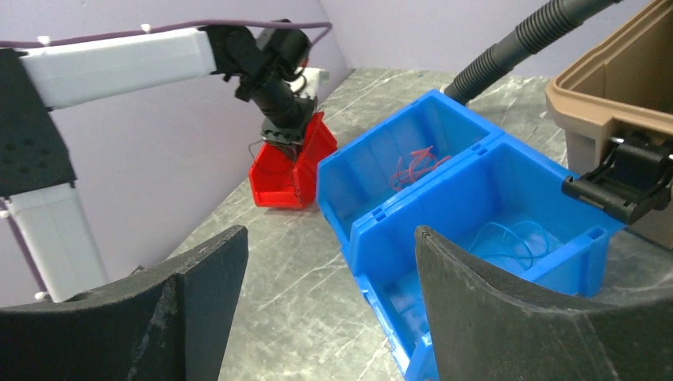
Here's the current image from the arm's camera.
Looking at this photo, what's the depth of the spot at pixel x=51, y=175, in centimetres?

32.7 centimetres, roughly.

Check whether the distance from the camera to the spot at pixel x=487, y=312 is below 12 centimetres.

yes

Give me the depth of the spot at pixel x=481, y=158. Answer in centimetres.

Somewhere near 38.2 centimetres.

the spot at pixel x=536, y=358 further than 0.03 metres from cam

yes

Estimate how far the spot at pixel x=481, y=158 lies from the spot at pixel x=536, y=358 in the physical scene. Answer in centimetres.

I get 35.3 centimetres.

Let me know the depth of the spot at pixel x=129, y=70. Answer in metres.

Its depth is about 0.363 metres.

